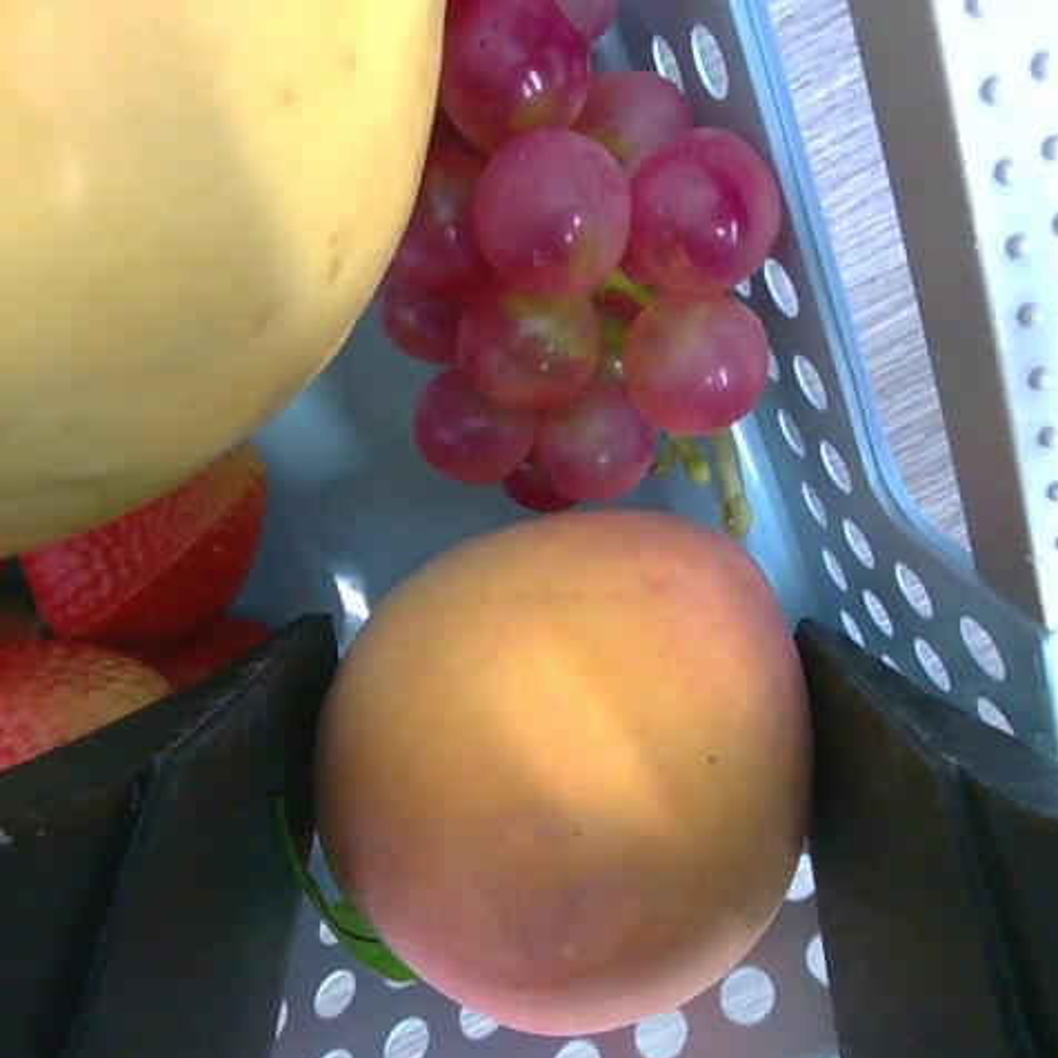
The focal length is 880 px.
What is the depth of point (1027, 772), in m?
0.083
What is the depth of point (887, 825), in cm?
9.6
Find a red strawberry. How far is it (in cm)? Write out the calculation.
Location: (152, 576)
Edge pixels: (50, 625), (262, 518)
Span in pixels = √((262 − 50)² + (625 − 518)²) = 237 px
Actual span ≈ 2.8 cm
Depth = focal length × actual span / span in pixels = 880 × 2.8 / 237 = 10.4 cm
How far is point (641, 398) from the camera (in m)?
0.113
